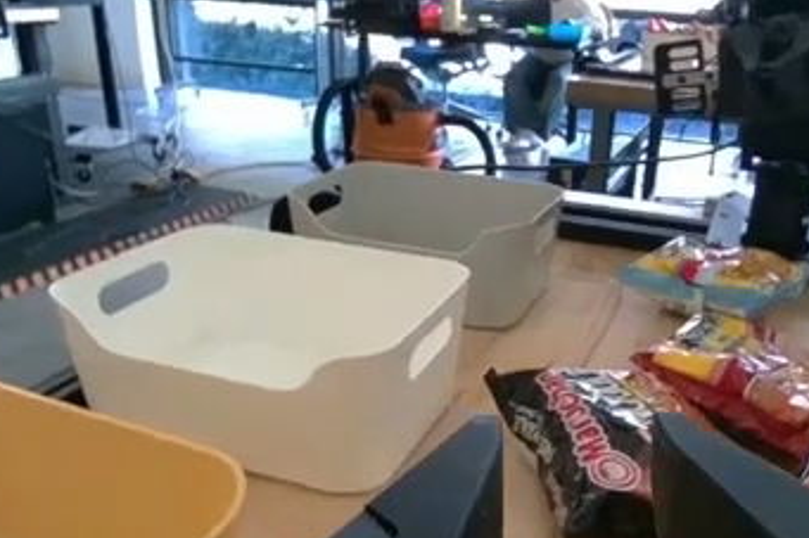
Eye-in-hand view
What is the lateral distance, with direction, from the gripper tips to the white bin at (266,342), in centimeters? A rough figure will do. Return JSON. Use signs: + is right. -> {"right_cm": -17}
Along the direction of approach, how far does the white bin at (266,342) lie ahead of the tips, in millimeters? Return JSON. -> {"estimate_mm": 383}
